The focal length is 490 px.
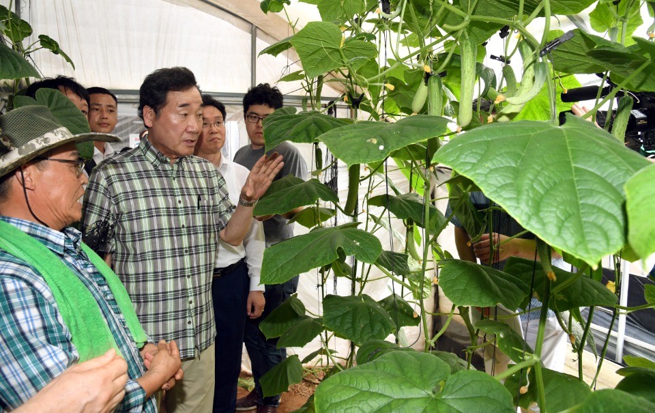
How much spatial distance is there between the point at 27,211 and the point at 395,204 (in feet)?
2.92

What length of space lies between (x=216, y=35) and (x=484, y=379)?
343cm

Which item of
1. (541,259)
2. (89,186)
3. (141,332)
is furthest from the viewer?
(89,186)

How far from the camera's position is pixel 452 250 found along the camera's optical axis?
155 inches

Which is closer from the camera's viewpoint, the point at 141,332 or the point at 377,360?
the point at 377,360

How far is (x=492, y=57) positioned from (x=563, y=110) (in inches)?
16.7

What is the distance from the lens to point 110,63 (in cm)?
336

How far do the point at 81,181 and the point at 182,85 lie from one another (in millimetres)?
721

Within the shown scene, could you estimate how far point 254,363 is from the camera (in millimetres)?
2848

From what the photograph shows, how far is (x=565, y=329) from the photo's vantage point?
1.03 m

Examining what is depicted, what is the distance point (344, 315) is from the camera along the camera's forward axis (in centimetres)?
116

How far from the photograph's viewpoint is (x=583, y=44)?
2.76 feet

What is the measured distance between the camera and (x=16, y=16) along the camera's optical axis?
2002mm

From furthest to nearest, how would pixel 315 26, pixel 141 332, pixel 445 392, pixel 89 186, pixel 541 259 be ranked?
pixel 89 186
pixel 141 332
pixel 315 26
pixel 541 259
pixel 445 392

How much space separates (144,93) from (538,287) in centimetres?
153

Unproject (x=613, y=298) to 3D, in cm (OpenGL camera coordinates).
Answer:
(54, -17, -91)

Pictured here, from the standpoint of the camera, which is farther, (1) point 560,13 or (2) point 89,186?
(2) point 89,186

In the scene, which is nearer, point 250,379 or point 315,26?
point 315,26

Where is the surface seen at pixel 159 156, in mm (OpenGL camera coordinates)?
(-631, 187, -1820)

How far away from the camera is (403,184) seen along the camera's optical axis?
3.79 meters

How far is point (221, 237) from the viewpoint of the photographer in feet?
6.79

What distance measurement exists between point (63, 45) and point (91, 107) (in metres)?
1.01

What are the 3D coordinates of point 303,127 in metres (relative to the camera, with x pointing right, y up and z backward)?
(-0.05, 0.16, -1.02)
